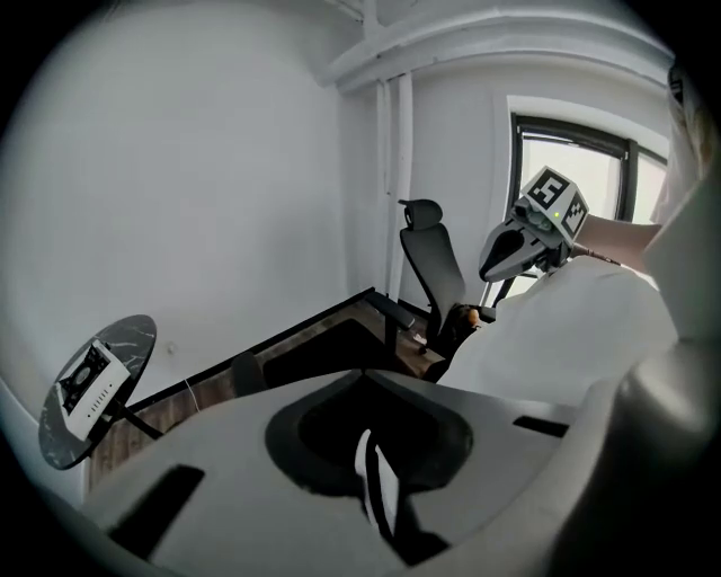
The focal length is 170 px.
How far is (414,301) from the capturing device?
5.161 ft

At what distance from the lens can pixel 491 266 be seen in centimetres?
22.9

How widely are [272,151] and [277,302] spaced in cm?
108.8

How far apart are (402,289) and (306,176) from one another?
49.87 inches

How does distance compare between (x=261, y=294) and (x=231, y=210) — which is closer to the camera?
(x=231, y=210)

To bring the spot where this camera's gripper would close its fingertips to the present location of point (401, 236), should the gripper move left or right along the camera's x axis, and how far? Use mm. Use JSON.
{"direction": "right", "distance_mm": 173}

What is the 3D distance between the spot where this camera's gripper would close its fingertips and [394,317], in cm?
56.3

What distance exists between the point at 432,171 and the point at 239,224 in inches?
54.28

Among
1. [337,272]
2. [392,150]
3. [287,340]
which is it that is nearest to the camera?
[392,150]

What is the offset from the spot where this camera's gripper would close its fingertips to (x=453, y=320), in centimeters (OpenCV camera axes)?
(49.3, 12.9, 73.0)

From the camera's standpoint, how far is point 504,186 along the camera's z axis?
785mm

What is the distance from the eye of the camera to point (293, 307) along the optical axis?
54.30 inches

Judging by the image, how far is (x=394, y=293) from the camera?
1.564 metres

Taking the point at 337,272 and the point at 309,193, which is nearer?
the point at 309,193

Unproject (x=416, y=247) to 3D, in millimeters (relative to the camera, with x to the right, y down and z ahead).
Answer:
(261, -184, 761)

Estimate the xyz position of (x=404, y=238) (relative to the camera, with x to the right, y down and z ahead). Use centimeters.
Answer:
(19.7, -21.4, 72.2)

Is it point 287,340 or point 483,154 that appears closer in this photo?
point 483,154

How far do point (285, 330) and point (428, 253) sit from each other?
1.270m

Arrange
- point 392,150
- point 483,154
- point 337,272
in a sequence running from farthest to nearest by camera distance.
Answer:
point 337,272 > point 392,150 > point 483,154

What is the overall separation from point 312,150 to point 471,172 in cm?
113.3

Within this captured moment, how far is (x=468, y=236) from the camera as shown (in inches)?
42.29

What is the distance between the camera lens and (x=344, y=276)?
5.499ft

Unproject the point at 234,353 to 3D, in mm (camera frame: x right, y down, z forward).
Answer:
(-976, 519, 1099)

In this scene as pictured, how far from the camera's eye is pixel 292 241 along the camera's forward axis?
119.6 cm

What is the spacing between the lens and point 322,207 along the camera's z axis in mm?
1274

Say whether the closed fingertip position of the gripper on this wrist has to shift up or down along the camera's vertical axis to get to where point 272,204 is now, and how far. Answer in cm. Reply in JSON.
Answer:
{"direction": "up", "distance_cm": 60.6}

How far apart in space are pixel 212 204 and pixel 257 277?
559 mm
